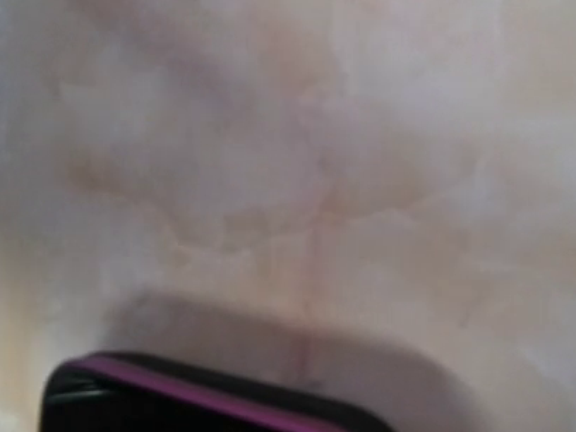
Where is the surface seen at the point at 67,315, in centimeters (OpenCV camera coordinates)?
(-4.9, 2.2, 15.6)

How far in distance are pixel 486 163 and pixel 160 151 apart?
0.224 ft

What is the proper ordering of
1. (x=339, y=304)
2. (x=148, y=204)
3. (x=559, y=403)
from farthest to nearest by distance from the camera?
(x=148, y=204), (x=339, y=304), (x=559, y=403)

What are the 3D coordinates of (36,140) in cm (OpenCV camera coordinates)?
(-6.1, -1.8, 16.9)

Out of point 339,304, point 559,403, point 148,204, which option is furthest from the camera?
point 148,204

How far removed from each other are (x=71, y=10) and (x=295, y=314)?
0.097 metres

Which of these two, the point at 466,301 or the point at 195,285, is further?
the point at 195,285

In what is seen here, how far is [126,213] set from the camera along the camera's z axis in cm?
15.0

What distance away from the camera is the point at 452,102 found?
0.115 meters

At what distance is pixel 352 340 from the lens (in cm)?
11.9

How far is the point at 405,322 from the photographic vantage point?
0.115 m

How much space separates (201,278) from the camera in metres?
0.137

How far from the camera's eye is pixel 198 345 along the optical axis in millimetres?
136

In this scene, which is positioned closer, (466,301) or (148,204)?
(466,301)

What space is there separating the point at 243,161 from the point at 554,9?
2.44 inches

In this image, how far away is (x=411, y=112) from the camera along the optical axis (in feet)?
0.391

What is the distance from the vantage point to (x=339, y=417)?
4.29 inches

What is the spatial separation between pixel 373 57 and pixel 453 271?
40 mm

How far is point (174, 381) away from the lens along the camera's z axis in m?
0.119

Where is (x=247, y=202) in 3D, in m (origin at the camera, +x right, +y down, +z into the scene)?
(-0.007, -0.002, 0.134)

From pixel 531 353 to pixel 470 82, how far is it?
0.146ft

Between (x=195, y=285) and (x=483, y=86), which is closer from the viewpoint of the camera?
(x=483, y=86)
